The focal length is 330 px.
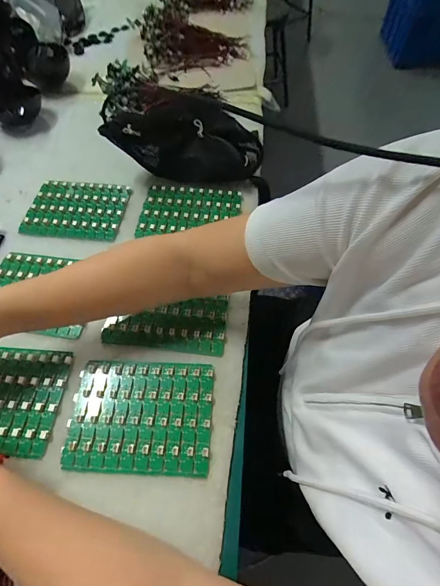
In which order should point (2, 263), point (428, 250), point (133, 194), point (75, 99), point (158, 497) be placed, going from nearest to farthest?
point (428, 250) < point (158, 497) < point (2, 263) < point (133, 194) < point (75, 99)

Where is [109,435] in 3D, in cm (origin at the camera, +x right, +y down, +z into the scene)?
(-13.0, 16.7, 38.0)

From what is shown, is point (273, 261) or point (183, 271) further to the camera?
point (183, 271)

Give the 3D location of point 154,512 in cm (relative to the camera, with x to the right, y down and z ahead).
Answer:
(-7.1, 23.6, 34.9)

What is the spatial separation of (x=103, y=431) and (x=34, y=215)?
38.6cm

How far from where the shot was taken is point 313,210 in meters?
0.280

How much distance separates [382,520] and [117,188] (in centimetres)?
58.1

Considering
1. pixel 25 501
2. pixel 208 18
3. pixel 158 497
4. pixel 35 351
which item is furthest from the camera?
pixel 208 18

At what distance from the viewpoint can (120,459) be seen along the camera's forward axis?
1.204 ft

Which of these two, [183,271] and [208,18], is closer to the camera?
[183,271]

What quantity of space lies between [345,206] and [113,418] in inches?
13.40

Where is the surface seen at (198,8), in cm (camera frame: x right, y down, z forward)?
(-6.5, -84.3, 96.6)

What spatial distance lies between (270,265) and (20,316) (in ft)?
0.894

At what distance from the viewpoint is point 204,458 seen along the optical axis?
365 millimetres

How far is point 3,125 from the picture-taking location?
69.3 centimetres

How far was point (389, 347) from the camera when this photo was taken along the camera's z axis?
25.4 centimetres

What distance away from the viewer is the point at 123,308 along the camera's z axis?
38.5 centimetres

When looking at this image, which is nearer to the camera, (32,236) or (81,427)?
(81,427)

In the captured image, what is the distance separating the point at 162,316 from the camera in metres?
0.451

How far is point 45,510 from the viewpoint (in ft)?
0.949

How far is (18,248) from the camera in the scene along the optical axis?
530 millimetres

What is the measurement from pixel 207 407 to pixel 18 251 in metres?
0.396

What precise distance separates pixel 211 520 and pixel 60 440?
0.192m
